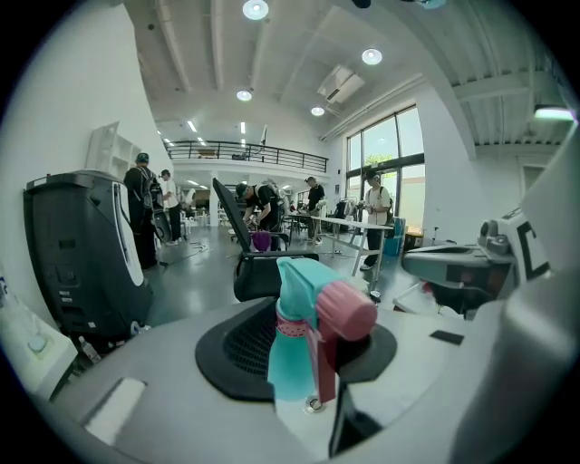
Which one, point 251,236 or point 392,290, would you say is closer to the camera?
point 251,236

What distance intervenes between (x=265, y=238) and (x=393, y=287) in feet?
5.708

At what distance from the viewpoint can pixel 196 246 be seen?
2.553 m

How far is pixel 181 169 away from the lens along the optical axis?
4515mm

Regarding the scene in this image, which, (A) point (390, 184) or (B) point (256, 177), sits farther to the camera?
(B) point (256, 177)

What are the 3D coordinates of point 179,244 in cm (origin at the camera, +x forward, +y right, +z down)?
(259.5, -255.0, 30.5)

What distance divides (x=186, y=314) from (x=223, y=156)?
20.972 ft

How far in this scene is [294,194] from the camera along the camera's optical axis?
7.115 m

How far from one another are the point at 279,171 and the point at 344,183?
297.1 cm

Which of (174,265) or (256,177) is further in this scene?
(256,177)

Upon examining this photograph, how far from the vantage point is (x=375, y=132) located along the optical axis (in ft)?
13.498

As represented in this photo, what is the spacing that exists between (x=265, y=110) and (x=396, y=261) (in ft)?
24.689

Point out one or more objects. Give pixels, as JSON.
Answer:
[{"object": "spray bottle", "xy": [290, 358]}]

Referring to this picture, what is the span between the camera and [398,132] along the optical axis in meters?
3.234

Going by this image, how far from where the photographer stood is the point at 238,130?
541.2cm

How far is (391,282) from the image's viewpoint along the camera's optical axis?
1.624 meters

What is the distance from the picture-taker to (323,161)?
21.237 feet

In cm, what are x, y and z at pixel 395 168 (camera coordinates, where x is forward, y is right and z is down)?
(361.6, 335.6, -204.6)
